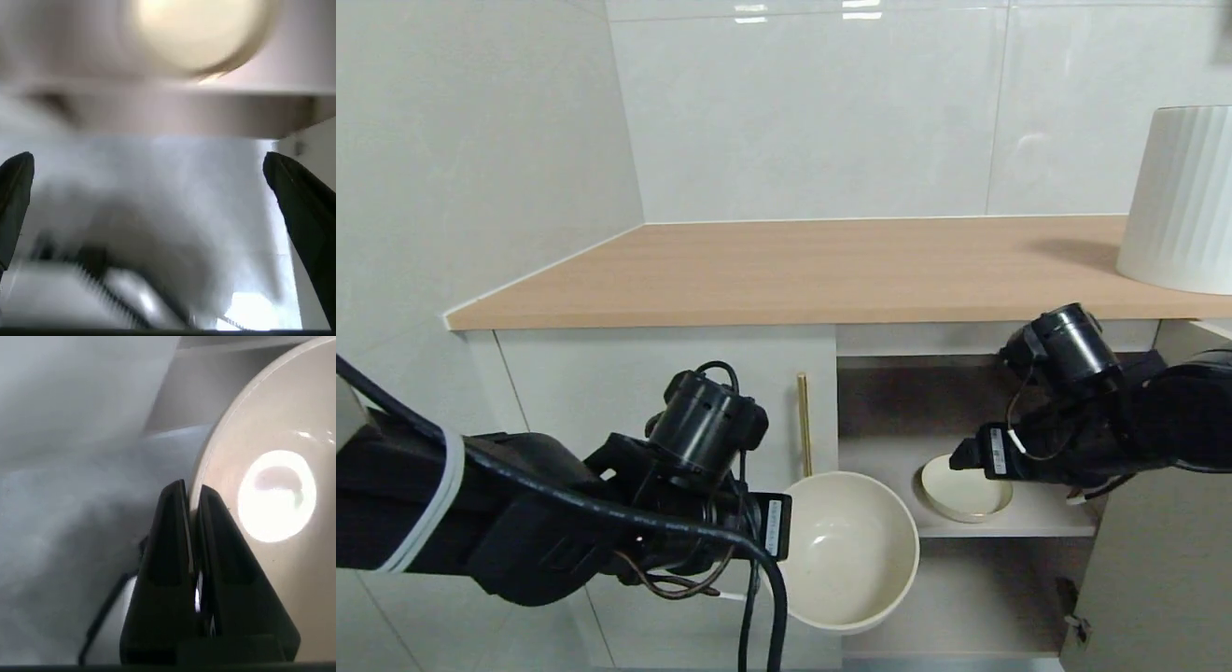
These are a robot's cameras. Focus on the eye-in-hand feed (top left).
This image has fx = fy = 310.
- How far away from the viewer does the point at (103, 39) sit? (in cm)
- Close to 29.0 cm.
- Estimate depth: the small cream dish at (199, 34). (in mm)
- I'd say 306 mm.
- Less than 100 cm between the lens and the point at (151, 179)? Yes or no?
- yes
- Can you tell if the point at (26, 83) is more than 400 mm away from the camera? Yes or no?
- no
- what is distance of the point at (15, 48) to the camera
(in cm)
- 29.0 cm.
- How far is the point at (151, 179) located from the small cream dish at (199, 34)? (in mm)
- About 478 mm apart.
